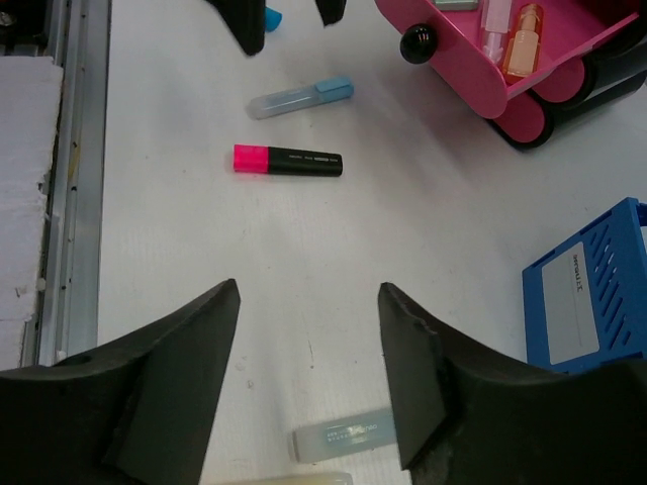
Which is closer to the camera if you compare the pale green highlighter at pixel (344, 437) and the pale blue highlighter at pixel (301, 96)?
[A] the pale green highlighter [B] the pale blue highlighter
A
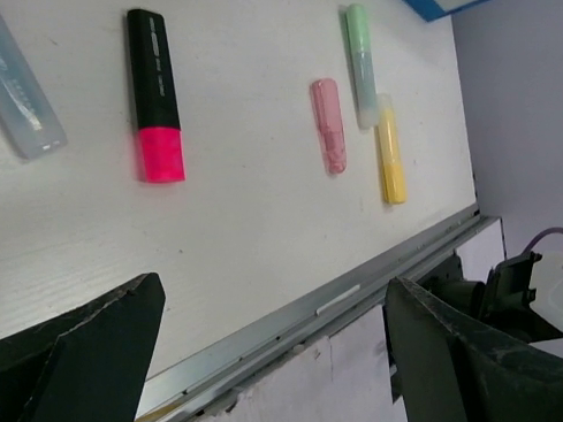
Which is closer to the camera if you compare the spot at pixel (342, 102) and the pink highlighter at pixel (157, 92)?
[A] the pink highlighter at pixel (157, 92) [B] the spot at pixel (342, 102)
A
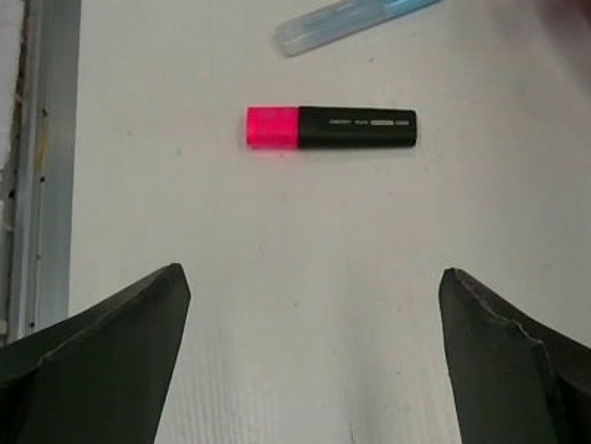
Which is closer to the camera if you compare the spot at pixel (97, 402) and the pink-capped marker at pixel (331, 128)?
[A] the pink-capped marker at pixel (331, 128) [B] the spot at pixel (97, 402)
B
